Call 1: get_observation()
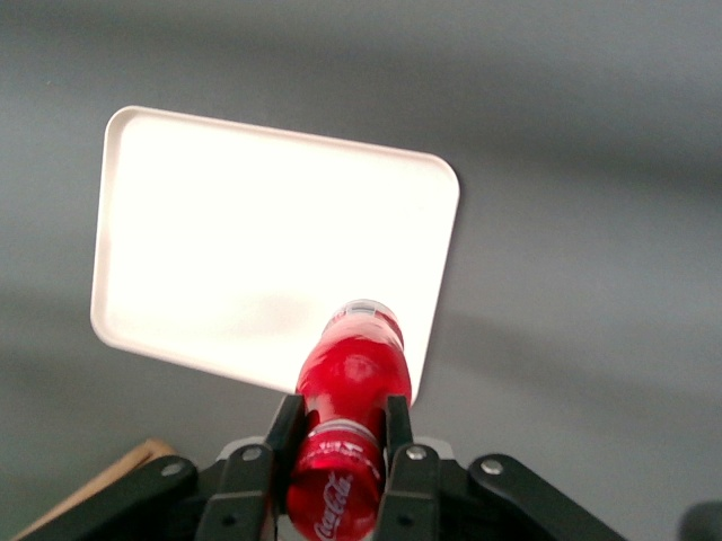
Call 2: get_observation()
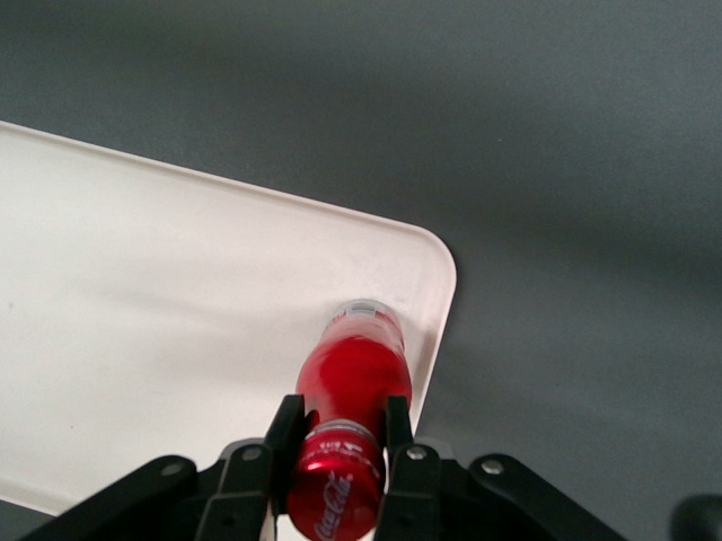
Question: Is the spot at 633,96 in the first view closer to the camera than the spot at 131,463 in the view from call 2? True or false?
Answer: False.

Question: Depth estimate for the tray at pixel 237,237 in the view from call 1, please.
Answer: 0.444 meters.

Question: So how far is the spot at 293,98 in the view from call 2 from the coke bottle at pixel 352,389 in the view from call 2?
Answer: 0.207 meters.

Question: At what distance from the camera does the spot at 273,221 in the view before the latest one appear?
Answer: 0.437 meters.

